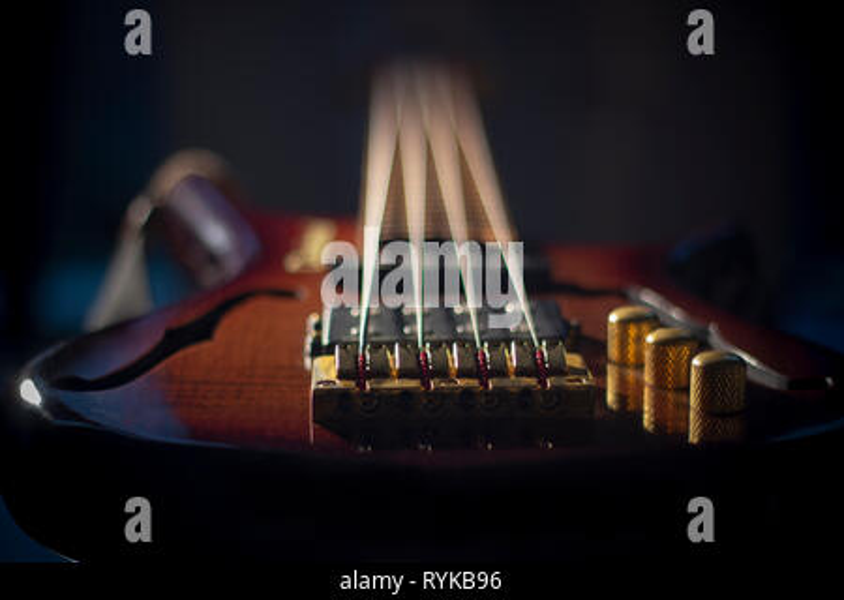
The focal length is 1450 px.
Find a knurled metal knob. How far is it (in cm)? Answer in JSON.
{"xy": [717, 383], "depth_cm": 39.2}
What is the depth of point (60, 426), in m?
0.383
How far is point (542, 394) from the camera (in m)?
0.387
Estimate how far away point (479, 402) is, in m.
0.386
